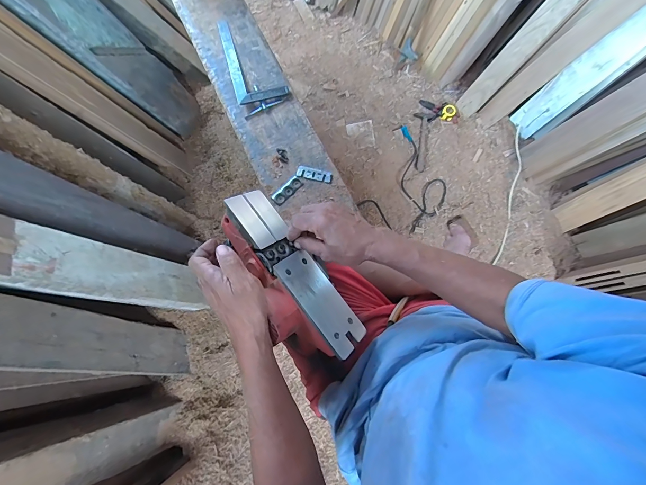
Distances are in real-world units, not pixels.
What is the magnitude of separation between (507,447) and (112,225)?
3.040 ft

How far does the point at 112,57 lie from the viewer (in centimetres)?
104.3

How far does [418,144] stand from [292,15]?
90.2 centimetres

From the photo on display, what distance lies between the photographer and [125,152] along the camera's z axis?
1.05 m

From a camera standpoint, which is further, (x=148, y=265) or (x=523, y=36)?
(x=523, y=36)

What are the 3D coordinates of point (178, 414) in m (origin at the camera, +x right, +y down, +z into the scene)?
(-0.403, 0.482, 0.897)

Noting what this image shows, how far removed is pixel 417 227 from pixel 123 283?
106.1cm

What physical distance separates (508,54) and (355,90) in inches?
24.48

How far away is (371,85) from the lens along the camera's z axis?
150.7cm

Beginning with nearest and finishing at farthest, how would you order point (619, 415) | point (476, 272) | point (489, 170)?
1. point (619, 415)
2. point (476, 272)
3. point (489, 170)

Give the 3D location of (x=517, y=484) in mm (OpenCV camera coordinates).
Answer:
(135, 168, 223)

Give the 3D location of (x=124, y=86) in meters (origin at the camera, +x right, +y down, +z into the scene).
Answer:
(-0.672, -0.527, 1.085)

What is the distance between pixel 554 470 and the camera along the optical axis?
0.21m

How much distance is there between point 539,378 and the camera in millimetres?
293

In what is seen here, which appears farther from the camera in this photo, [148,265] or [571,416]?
[148,265]

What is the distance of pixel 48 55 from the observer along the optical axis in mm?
868

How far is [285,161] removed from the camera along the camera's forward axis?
2.528ft

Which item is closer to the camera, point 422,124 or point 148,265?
point 148,265

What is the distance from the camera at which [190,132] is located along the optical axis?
1365 mm

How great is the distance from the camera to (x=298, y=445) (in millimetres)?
391

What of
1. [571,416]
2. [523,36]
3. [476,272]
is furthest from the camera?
[523,36]

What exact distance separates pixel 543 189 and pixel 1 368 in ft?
5.86

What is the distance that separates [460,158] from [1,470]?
1.62 meters
